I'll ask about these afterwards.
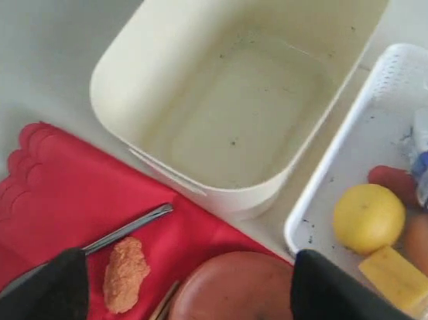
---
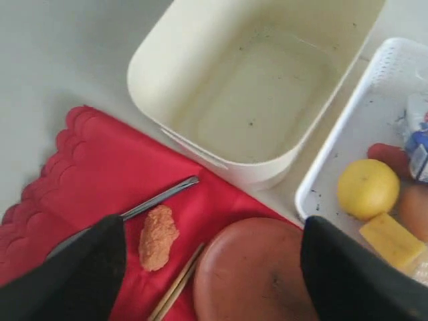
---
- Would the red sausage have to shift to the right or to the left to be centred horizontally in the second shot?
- Left
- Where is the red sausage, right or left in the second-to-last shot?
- Right
